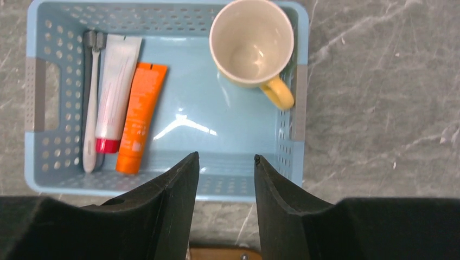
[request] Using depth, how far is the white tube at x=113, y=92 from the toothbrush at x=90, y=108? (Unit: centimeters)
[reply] 4 centimeters
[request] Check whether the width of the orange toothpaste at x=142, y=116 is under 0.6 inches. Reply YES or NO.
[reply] NO
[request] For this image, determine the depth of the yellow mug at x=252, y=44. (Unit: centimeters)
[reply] 31 centimeters
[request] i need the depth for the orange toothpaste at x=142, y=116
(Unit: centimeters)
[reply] 30 centimeters
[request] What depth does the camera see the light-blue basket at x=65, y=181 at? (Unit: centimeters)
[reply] 27 centimeters
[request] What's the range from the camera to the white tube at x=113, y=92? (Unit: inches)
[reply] 12 inches
